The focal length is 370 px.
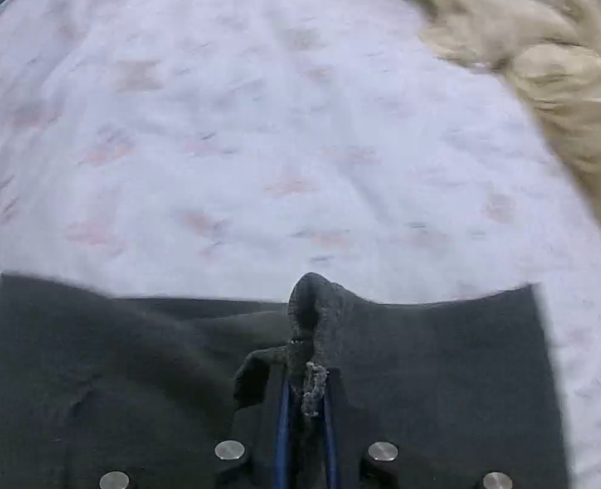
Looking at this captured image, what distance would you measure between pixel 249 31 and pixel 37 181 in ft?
1.109

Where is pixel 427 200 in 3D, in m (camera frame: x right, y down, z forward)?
(0.130, -0.047, 0.370)

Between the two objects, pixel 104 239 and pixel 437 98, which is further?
pixel 437 98

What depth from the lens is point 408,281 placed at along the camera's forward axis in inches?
12.42

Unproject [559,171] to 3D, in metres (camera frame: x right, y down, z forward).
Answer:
(0.446, -0.138, 0.527)

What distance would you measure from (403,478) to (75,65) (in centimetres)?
44.2

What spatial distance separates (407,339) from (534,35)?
0.760 m

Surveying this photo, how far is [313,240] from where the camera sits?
0.306m

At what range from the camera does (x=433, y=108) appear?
0.466 m

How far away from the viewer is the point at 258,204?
12.06 inches

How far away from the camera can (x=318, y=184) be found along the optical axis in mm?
337

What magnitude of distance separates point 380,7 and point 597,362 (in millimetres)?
730

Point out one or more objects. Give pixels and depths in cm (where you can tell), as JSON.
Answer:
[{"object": "pants", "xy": [422, 379]}, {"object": "bed", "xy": [240, 106], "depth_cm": 35.8}]

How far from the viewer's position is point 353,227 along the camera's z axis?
326mm

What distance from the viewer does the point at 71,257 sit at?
0.231m

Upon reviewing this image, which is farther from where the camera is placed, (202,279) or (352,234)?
(352,234)

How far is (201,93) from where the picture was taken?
0.351 metres

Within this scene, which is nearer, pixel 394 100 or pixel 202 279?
pixel 202 279
